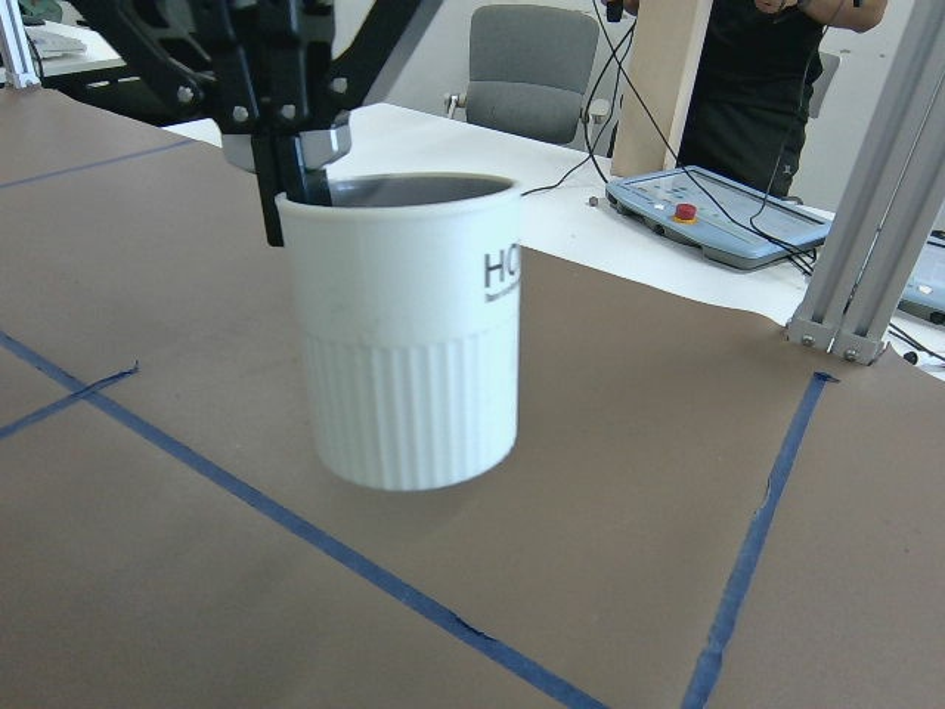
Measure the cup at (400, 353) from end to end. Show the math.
Real size ≈ 12.2 cm
Endpoints: (397, 175), (404, 490)
Size in pixels = sqrt((404 - 397)^2 + (490 - 175)^2) = 315 px
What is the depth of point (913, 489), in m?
0.424
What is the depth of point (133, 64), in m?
0.238
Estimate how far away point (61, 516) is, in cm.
36.1
